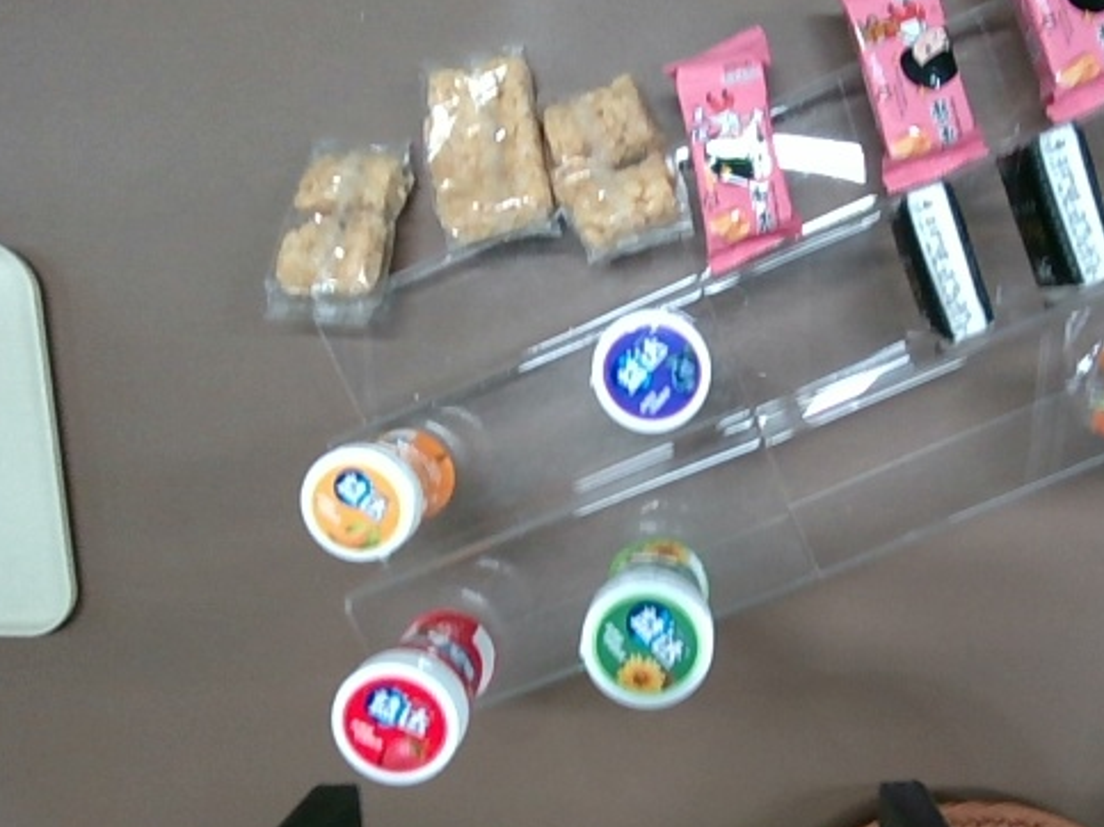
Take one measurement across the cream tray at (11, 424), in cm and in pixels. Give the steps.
Physical size: about 26.5 cm
Opposite edges: (11, 252), (11, 636)
Apparent size = 636 - 252 = 384 px
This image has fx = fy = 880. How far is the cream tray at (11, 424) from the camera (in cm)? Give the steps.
Depth = focal length * physical size / apparent size = 880 * 26.5 / 384 = 60.7 cm
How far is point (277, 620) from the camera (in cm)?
61.2
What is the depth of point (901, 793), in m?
0.130
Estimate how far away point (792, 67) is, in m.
0.540
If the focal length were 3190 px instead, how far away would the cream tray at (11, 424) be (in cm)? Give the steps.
Depth = focal length * physical size / apparent size = 3190 * 26.5 / 384 = 220.1 cm
